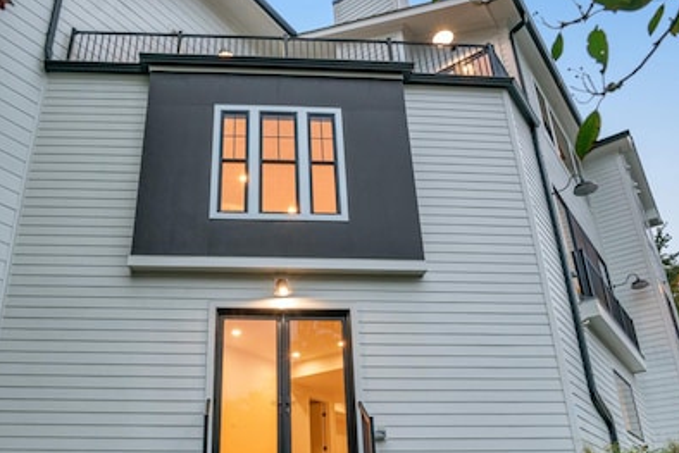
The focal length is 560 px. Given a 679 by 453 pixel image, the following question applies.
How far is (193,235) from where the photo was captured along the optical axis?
285 inches

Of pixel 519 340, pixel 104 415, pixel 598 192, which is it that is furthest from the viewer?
pixel 598 192

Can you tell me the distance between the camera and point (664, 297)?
13499 millimetres

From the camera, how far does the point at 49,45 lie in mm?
8230

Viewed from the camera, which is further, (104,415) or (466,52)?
(466,52)

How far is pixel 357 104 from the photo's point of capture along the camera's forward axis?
8676 millimetres

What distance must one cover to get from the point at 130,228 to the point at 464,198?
4.77 metres

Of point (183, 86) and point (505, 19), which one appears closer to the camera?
point (183, 86)

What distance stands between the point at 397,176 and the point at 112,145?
4075 mm

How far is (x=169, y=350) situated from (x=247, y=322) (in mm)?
1048

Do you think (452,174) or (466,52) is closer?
(452,174)

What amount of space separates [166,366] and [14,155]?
3596 mm

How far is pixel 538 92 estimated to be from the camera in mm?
12103

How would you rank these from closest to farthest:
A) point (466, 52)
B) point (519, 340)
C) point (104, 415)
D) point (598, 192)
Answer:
point (104, 415) → point (519, 340) → point (466, 52) → point (598, 192)

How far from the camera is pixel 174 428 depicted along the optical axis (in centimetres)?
627

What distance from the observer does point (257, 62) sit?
339 inches

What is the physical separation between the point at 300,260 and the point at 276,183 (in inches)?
50.2

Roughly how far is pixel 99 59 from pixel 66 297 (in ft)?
13.6

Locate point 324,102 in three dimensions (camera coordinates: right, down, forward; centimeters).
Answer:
(-25, -184, 859)

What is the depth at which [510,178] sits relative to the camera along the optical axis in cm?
876

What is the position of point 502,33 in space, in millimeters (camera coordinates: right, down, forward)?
(3052, -3636, 11364)

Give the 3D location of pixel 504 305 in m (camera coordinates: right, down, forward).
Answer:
(2.20, 1.09, 7.71)

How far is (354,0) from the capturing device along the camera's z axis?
1494 centimetres
